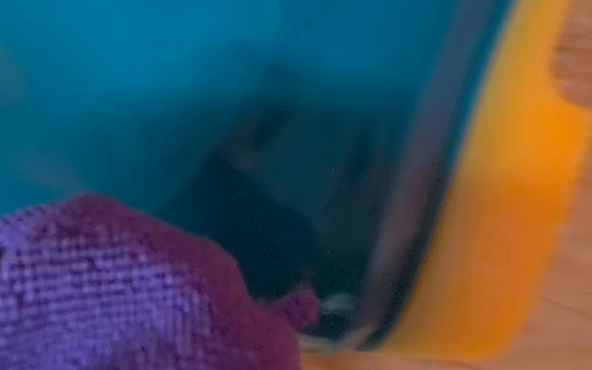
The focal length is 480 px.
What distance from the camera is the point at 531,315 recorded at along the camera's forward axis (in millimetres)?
180

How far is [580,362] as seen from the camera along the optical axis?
180 mm

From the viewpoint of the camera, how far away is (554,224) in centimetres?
18.0

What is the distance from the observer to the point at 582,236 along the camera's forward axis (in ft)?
0.592

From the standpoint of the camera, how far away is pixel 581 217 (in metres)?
0.181

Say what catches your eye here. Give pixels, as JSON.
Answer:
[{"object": "yellow-orange sole", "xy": [500, 213]}]
